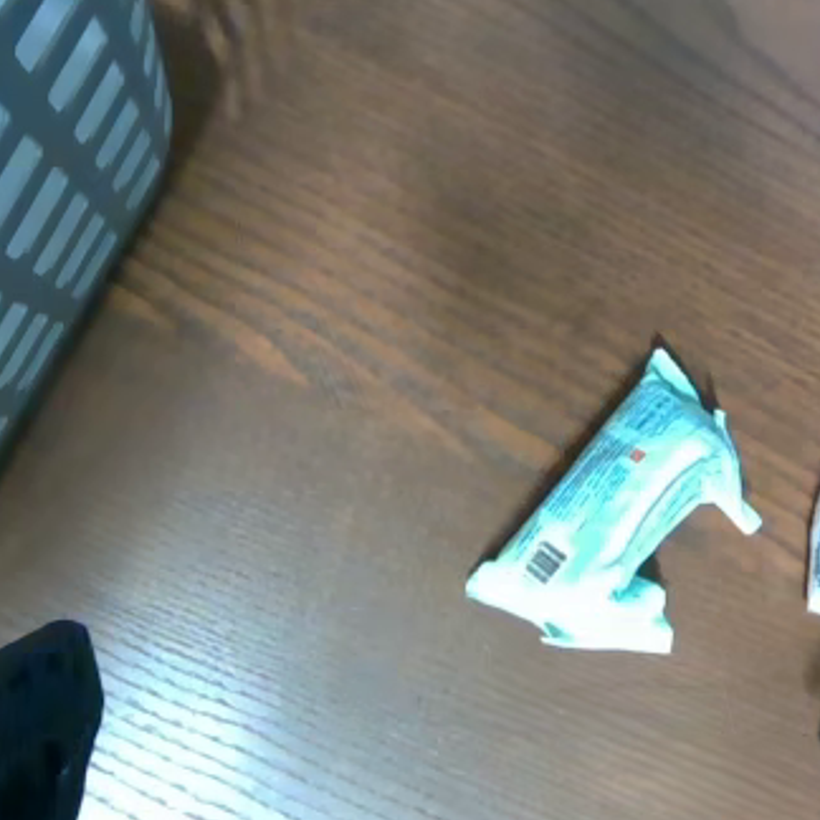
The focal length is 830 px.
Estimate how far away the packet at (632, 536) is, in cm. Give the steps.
Real span ≈ 11.2 cm
Edge pixels: (545, 642), (725, 423)
Span in the image = sqrt((725 - 545)^2 + (642 - 423)^2) = 283 px
Distance = focal length * real span / span in the image = 830 * 11.2 / 283 = 32.8 cm
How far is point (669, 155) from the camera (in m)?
0.375
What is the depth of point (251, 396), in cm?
33.6
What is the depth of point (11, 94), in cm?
17.5
